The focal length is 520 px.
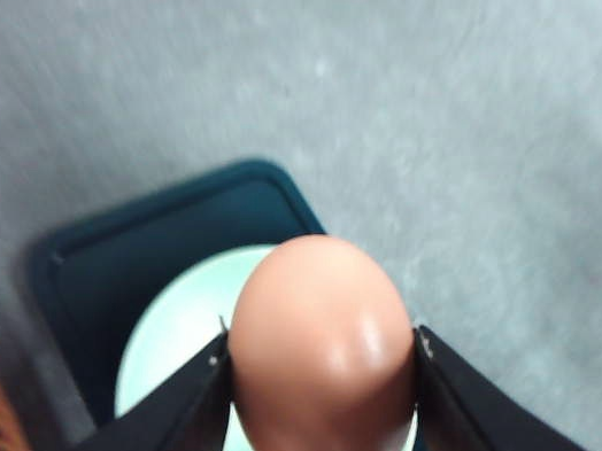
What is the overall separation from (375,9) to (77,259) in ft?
1.05

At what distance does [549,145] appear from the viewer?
1.438 feet

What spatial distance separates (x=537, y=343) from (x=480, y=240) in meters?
0.08

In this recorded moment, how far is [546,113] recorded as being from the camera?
17.89 inches

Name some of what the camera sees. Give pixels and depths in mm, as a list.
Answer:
- egg (323, 358): 104 mm
- bowl (170, 341): 255 mm

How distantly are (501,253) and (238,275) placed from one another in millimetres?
211

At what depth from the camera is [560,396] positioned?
13.54 inches

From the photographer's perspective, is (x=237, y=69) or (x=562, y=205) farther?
(x=562, y=205)

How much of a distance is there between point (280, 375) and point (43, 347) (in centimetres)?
21.5

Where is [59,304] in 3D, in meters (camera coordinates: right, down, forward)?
(-0.126, 0.041, 0.283)

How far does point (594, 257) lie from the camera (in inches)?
15.78

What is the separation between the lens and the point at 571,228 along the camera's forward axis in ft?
1.33

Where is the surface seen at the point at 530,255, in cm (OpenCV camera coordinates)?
(17.2, 2.2, 38.5)

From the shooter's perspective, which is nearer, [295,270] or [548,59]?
[295,270]

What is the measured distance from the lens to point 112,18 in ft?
1.24

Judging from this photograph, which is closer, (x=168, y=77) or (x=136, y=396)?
(x=136, y=396)

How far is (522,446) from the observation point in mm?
77

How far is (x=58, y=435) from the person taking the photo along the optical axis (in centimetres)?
26.0
